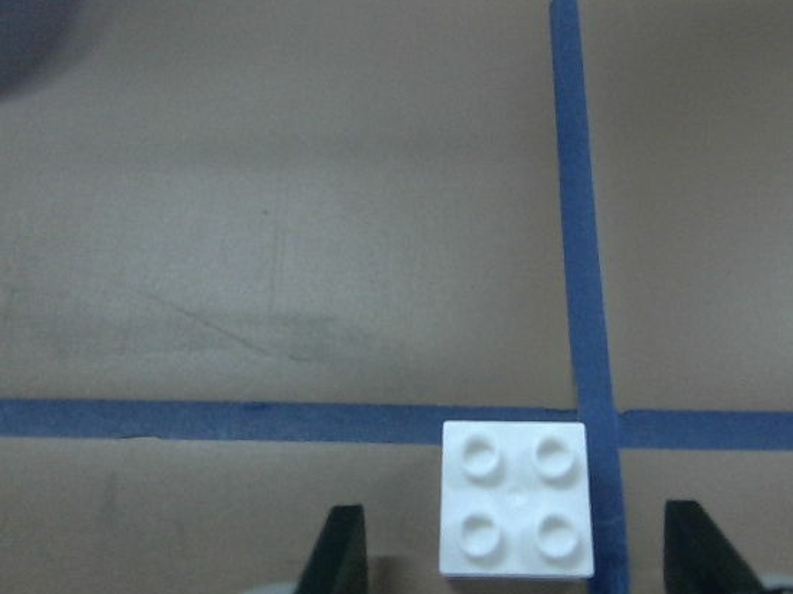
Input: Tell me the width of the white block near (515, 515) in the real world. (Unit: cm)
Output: 3.1 cm.
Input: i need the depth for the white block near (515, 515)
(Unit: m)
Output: 0.140 m.
